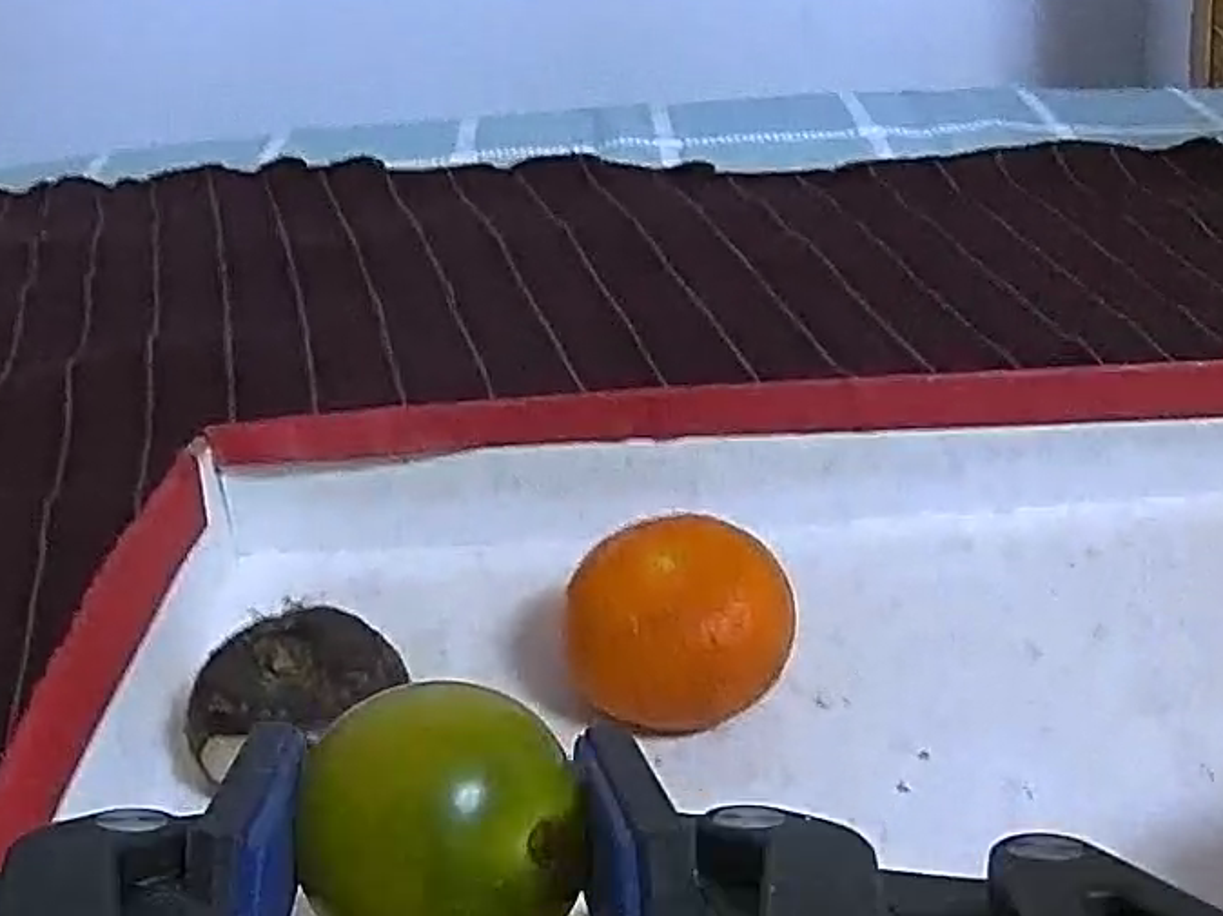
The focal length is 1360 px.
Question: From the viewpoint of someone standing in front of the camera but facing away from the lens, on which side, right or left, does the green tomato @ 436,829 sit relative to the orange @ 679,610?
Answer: Left

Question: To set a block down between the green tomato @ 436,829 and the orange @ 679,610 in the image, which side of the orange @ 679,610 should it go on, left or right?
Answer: Left

